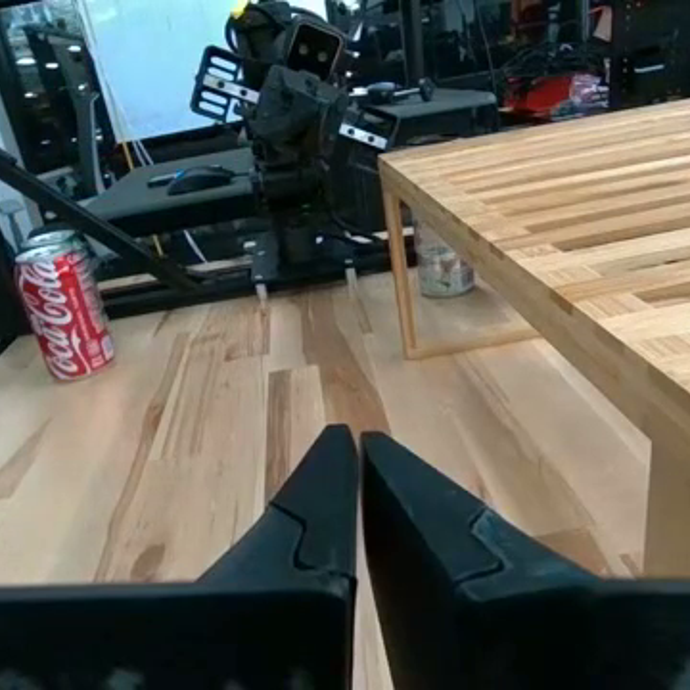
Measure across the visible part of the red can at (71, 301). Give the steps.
Actual span ≈ 6.8 cm
Edge pixels: (26, 315), (98, 294)
Span in pixels = √((98 - 26)² + (315 - 294)²) = 75 px
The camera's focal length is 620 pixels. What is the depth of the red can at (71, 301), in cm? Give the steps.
Distance from the camera = focal length · actual span / span in pixels = 620 · 6.8 / 75 = 56.2 cm
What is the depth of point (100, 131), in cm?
314.3
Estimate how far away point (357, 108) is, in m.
0.574
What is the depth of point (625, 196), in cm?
25.6
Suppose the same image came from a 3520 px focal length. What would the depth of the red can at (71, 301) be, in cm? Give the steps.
Distance from the camera = focal length · actual span / span in pixels = 3520 · 6.8 / 75 = 319.1 cm
